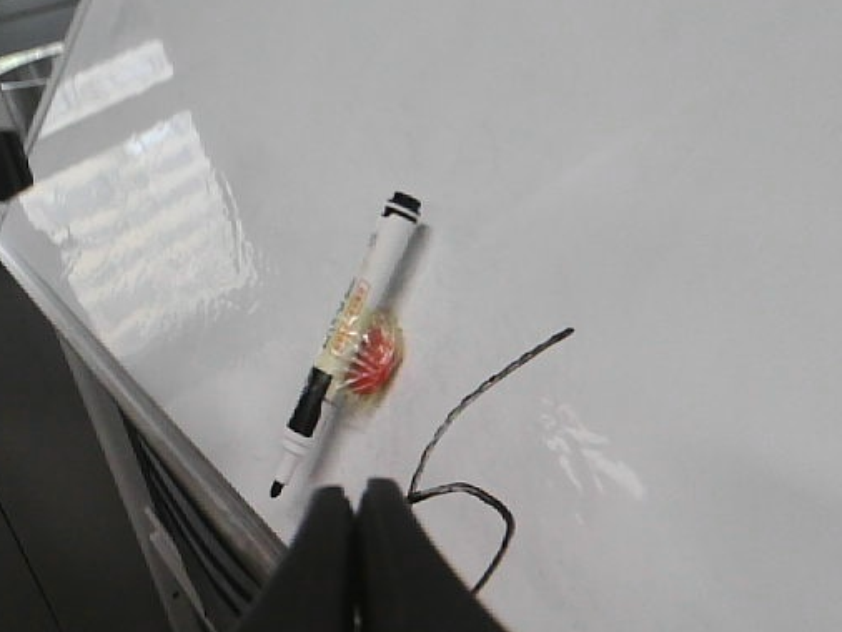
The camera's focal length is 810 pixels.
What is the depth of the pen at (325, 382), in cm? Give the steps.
Real size: about 13.8 cm
Opposite edges: (275, 496), (409, 195)
Size in pixels = sqrt((409 - 275)^2 + (496 - 195)^2) = 329 px
Depth = focal length * real size / size in pixels = 810 * 13.8 / 329 = 34.0 cm
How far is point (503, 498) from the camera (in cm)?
28.4
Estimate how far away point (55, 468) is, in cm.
108.0
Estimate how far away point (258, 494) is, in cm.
39.0
